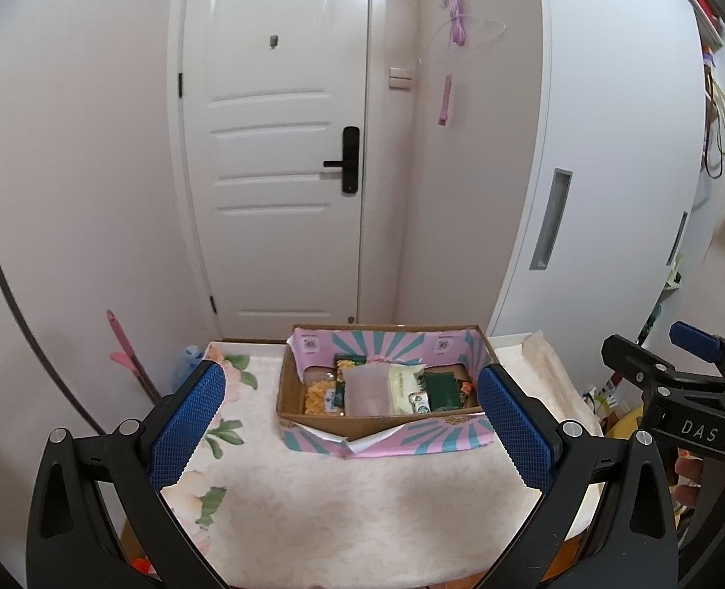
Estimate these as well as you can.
Depth reading at the dark green packet located at (441, 393) (millimetres)? A rough figure will do. -> 442
What is the distance between the camera and the pink mop handle located at (125, 356) (millimetres)? A rough figure will do. -> 514
What's the 3D distance the cardboard box located at (376, 420) to the dark green packet located at (441, 393) (millimetres)? A rough figure will do. -> 150
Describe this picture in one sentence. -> A black gripper with blue pads reaches over a table with a floral cover, where a cardboard box lined with patterned paper holds several packets, with a white door behind it.
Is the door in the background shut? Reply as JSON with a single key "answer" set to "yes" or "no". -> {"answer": "yes"}
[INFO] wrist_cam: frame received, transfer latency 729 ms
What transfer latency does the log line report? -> 729 ms
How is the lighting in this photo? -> The lighting is soft and fairly even, and the scene is easy to see.
